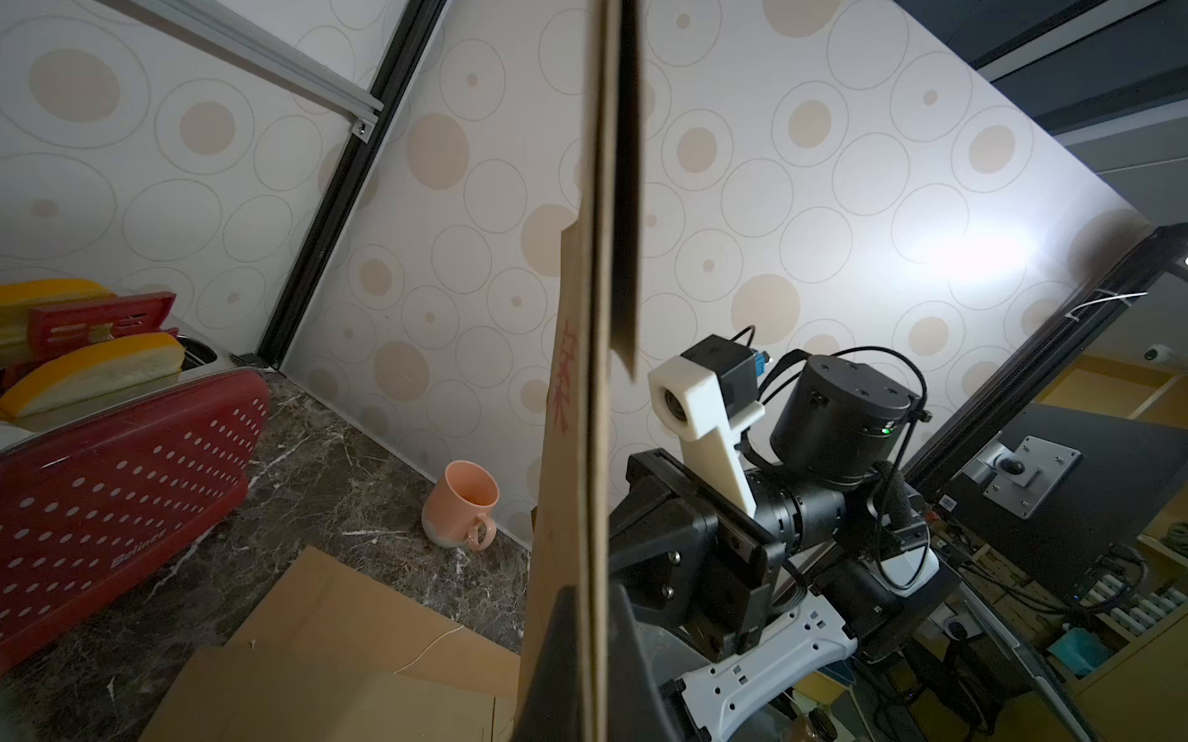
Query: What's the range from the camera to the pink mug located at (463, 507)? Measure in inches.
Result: approximately 23.0 inches
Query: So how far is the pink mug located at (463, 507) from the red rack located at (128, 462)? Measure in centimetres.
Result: approximately 34.6 centimetres
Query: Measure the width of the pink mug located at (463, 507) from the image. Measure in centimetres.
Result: approximately 10.4 centimetres
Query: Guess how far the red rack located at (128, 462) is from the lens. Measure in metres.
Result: approximately 0.299 metres
